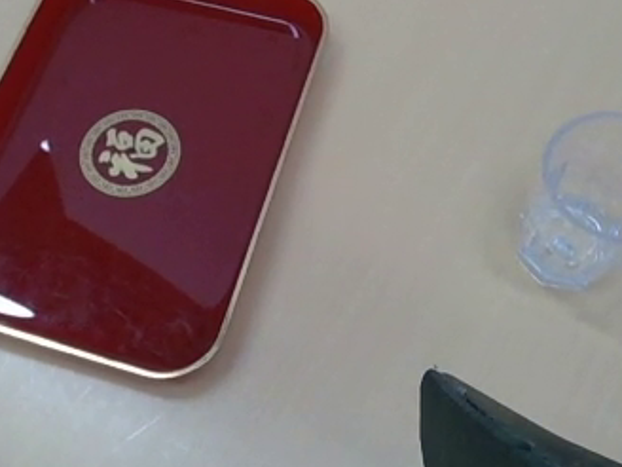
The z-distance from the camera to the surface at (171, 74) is 16.9 inches.
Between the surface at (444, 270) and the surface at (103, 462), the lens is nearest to the surface at (103, 462).
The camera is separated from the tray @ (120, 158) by 15.9 inches.
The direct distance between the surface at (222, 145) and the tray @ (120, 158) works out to 2.2 inches.
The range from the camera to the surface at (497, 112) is 17.0 inches.
